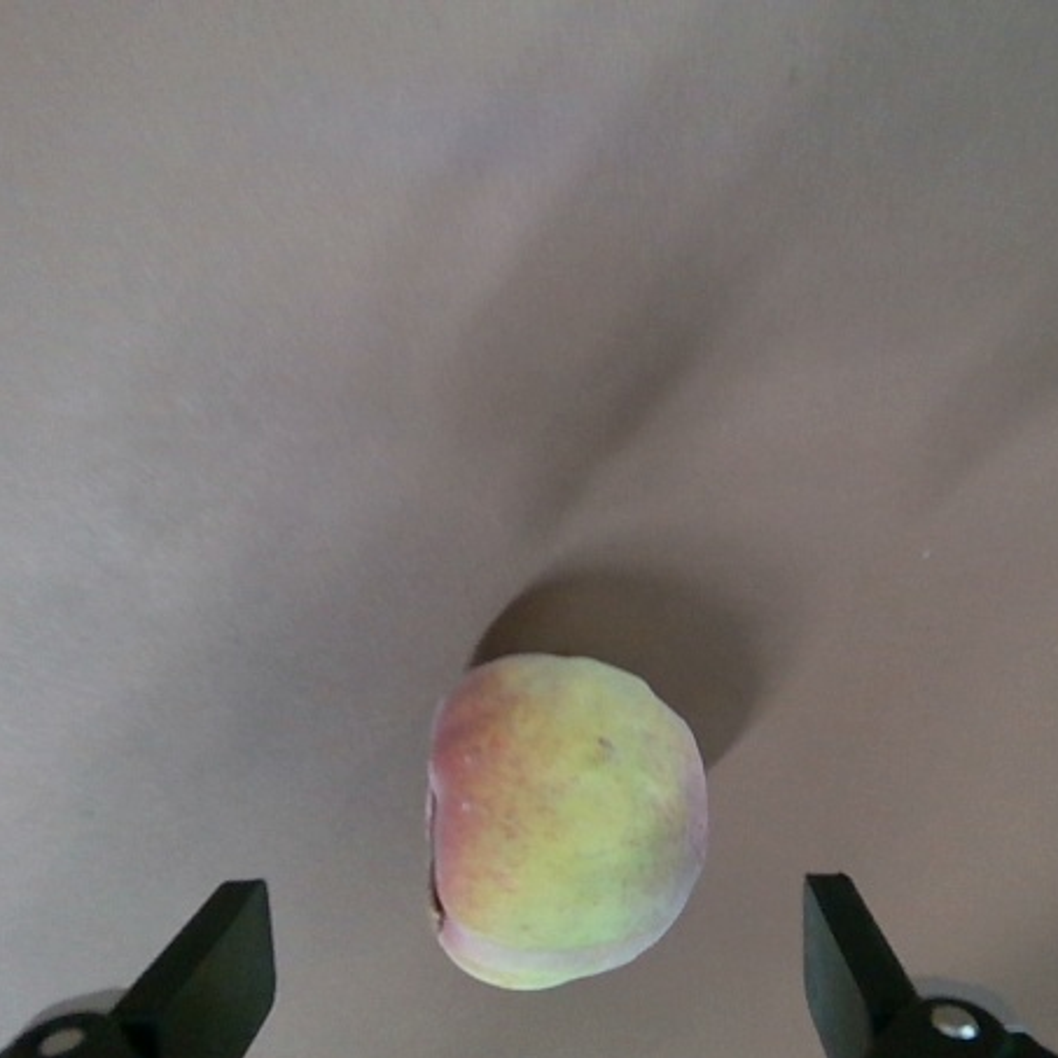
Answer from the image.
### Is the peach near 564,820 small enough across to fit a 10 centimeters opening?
yes

